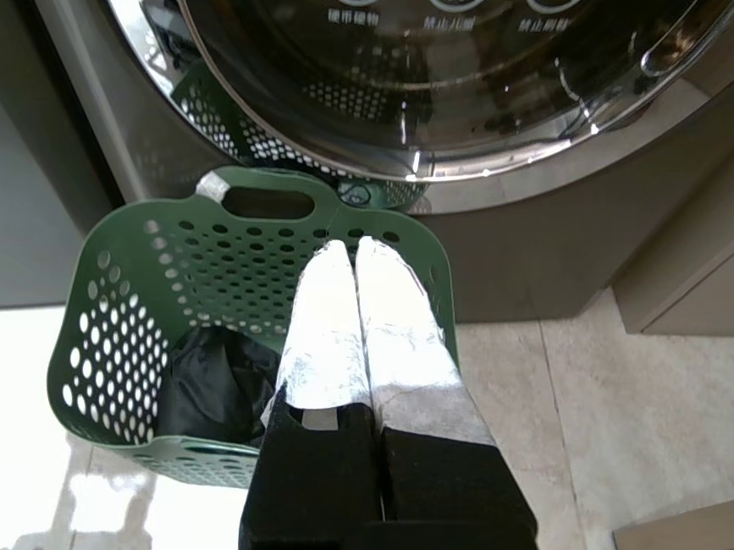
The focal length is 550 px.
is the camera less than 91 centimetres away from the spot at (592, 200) yes
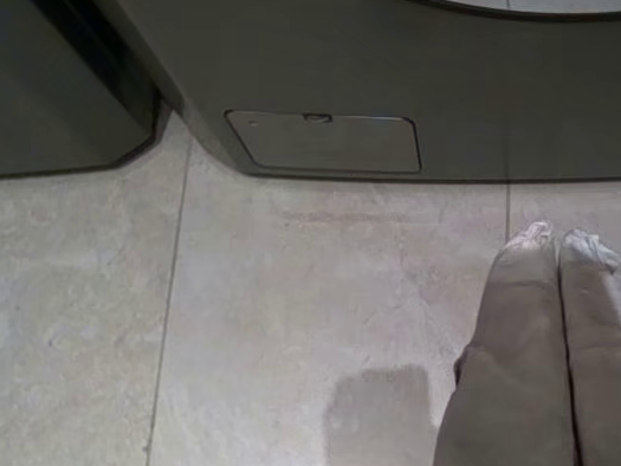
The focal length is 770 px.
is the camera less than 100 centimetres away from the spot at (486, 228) yes
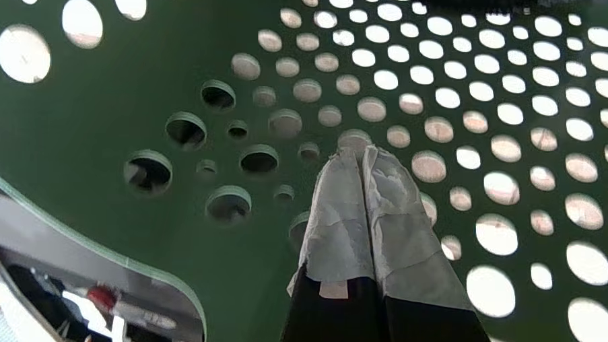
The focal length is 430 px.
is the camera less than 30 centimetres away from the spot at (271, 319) yes
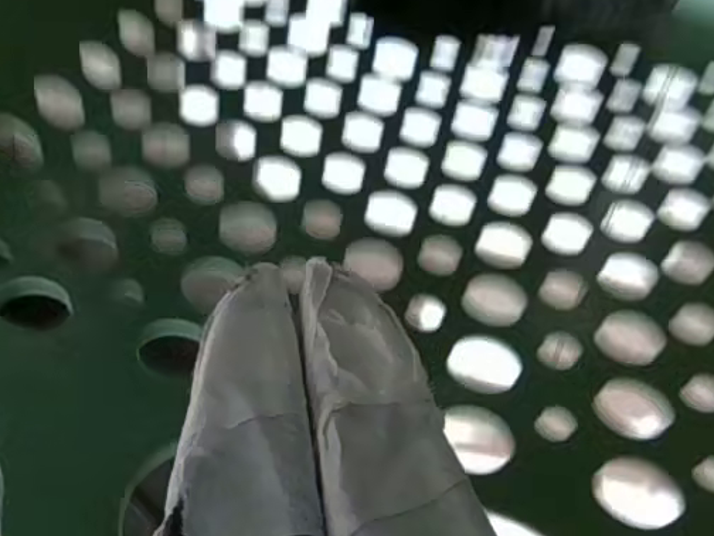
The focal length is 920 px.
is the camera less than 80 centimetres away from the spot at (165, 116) yes
